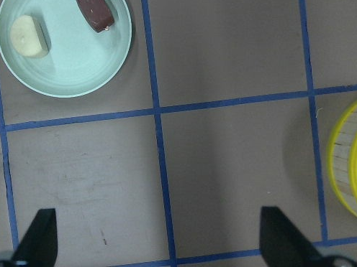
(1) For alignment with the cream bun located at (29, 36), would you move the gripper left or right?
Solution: Hmm, left.
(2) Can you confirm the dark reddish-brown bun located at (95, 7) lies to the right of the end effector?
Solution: no
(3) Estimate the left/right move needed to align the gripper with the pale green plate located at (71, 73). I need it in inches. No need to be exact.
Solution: 4in left to line up with the pale green plate located at (71, 73).
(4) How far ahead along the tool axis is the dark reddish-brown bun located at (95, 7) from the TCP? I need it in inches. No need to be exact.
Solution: 13in along the approach axis.
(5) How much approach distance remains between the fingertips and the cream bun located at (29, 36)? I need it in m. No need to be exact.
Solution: 0.33m from the fingertips.
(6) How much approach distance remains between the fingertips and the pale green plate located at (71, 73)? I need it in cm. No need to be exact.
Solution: 36cm from the fingertips.
